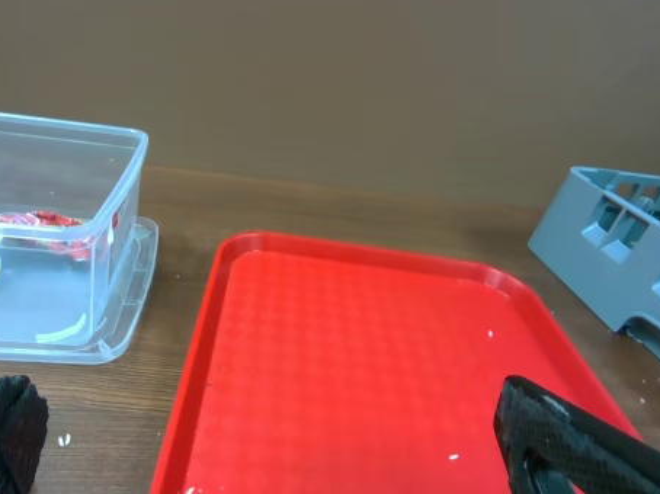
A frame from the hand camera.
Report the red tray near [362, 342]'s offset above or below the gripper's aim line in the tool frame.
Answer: 17.0 centimeters down
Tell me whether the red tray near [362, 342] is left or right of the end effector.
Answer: right
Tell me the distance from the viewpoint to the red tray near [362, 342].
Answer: approx. 37.5 centimeters
